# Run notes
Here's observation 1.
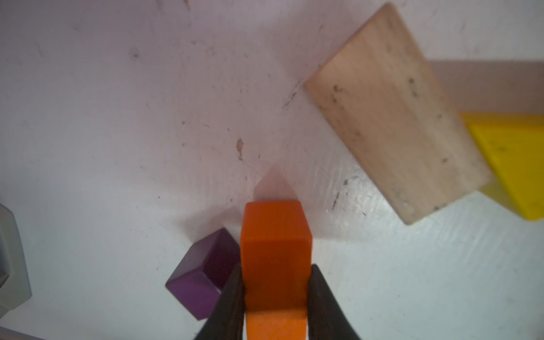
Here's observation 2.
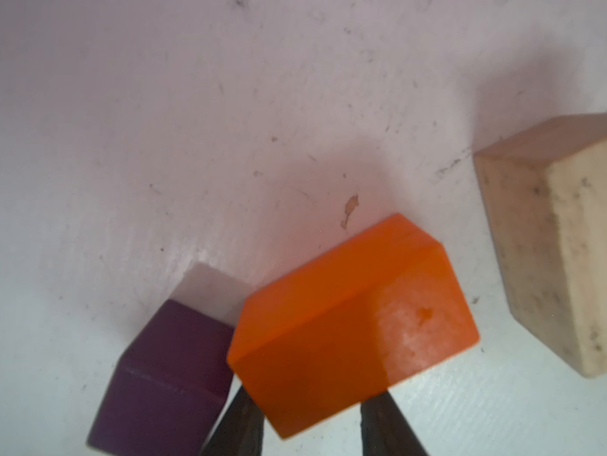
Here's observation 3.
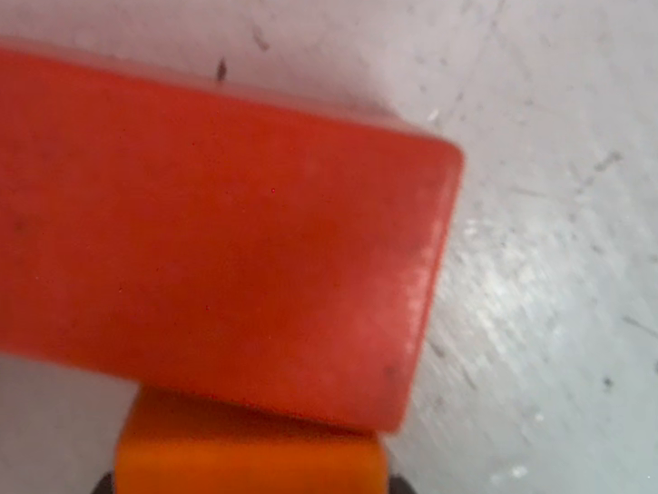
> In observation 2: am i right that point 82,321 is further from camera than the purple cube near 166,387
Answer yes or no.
yes
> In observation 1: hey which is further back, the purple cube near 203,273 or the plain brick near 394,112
The purple cube.
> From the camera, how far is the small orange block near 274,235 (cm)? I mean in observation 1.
Roughly 7.9 cm from the viewpoint.
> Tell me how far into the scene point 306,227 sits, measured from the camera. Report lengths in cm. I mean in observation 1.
Its depth is about 8.4 cm.
